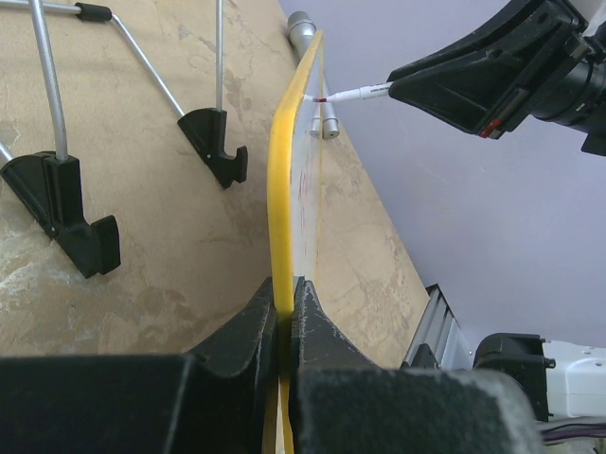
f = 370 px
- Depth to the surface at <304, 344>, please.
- 9.1cm
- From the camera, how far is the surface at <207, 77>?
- 38.3cm
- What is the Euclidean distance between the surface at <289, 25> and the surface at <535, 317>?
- 65.1cm
